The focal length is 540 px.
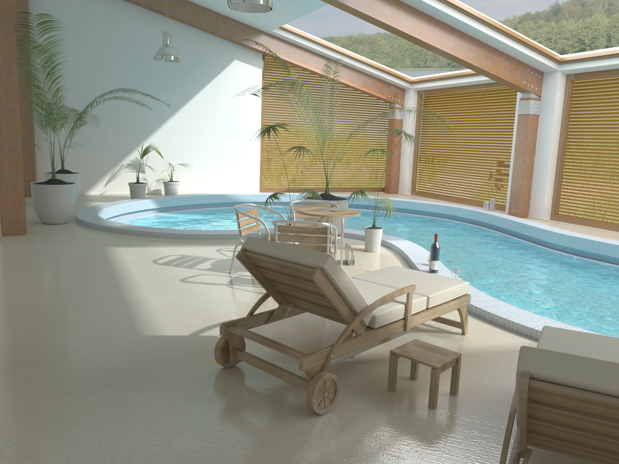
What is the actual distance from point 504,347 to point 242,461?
2359 mm

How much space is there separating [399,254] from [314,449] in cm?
487

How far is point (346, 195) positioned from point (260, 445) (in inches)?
467

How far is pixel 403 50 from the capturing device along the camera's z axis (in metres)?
20.2

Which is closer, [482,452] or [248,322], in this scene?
[482,452]

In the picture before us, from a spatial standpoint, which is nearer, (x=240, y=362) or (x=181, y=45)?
(x=240, y=362)

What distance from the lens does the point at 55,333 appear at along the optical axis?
3.95 metres

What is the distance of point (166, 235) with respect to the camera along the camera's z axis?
7767mm

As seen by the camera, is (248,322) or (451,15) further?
(451,15)

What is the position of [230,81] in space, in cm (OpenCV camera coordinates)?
(-204, -387, 1374)

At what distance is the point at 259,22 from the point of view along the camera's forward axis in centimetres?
1295

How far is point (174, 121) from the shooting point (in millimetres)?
13332

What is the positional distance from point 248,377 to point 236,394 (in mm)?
234

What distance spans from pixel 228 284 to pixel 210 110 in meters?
9.14

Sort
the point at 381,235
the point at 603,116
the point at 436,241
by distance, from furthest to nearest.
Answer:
1. the point at 603,116
2. the point at 381,235
3. the point at 436,241

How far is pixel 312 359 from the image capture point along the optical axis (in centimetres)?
290

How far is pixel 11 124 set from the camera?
23.9ft

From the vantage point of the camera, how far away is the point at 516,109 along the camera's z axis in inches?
467

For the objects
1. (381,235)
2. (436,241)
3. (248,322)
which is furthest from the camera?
(381,235)

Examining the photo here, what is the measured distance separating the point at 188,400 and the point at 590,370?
2.16m

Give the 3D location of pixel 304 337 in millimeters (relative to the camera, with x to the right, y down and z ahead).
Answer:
(-34, 799, 4059)

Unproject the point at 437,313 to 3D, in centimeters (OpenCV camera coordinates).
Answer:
(92, 58, 386)

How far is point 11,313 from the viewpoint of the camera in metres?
4.33
